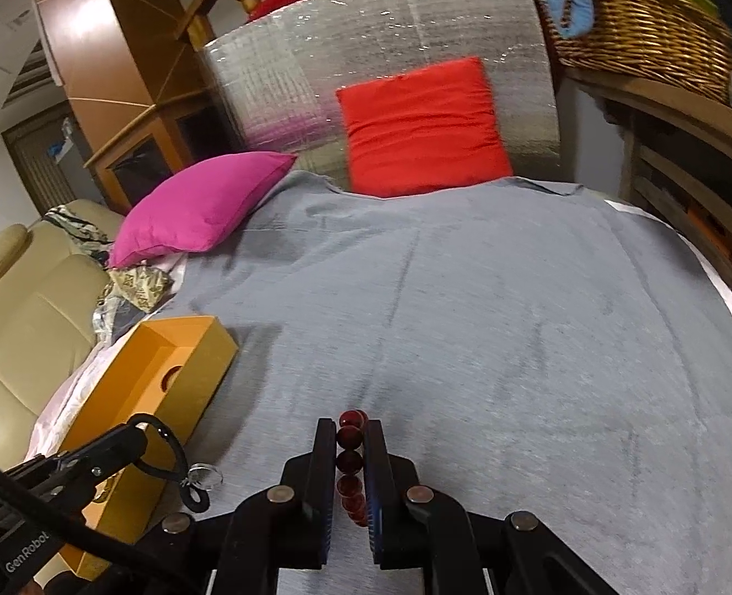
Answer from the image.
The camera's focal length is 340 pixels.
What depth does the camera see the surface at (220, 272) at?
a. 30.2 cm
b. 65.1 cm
b
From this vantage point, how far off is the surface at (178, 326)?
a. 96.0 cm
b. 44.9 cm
b
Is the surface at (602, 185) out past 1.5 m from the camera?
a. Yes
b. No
b
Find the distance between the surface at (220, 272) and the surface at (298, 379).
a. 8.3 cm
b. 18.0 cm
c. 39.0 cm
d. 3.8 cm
c
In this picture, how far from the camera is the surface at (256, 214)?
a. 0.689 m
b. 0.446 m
a
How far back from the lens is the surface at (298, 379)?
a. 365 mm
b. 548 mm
a
